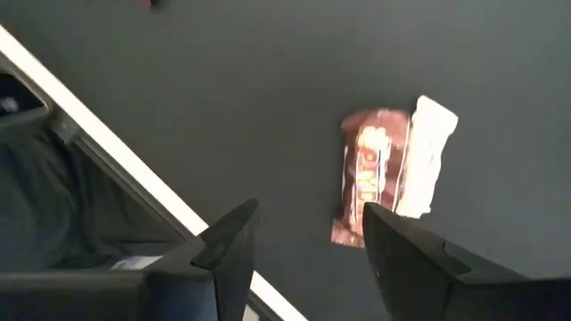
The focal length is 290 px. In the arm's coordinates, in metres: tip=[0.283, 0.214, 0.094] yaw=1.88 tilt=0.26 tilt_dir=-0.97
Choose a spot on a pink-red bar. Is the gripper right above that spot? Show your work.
Pink-red bar: pixel (366, 175)
Spot straight below the gripper: (339, 130)
Gap right in the image ≈ 0.020 m
Gap up in the image ≈ -0.021 m
Image right, in the arm's axes = (cos(yaw), sin(yaw)) = (cos(1.88), sin(1.88)) = (-0.304, 0.953)
Image up, in the arm's axes = (-sin(yaw), cos(yaw)) = (-0.953, -0.304)
Move = gap right * image right + gap up * image up = 0.020 * (-0.304, 0.953) + (-0.021) * (-0.953, -0.304) = (0.014, 0.025) m
Target = tip + move = (0.283, 0.214) + (0.014, 0.025) = (0.297, 0.239) m
Length of the move = sqrt(0.014^2 + 0.025^2) = 0.029 m
Lined up (within 0.02 m)? 0.029 >= 0.02, so no
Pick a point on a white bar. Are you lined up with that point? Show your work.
White bar: pixel (424, 156)
Spot straight below the gripper: (339, 130)
Gap right in the image ≈ 0.052 m
Gap up in the image ≈ -0.006 m
Image right, in the arm's axes = (cos(yaw), sin(yaw)) = (cos(1.88), sin(1.88)) = (-0.304, 0.953)
Image up, in the arm's axes = (-sin(yaw), cos(yaw)) = (-0.953, -0.304)
Move = gap right * image right + gap up * image up = 0.052 * (-0.304, 0.953) + (-0.006) * (-0.953, -0.304) = (-0.010, 0.051) m
Target = tip + move = (0.283, 0.214) + (-0.010, 0.051) = (0.273, 0.265) m
Length of the move = sqrt((-0.010)^2 + 0.051^2) = 0.052 m
Lined up (within 0.02 m)? 0.052 >= 0.02, so no
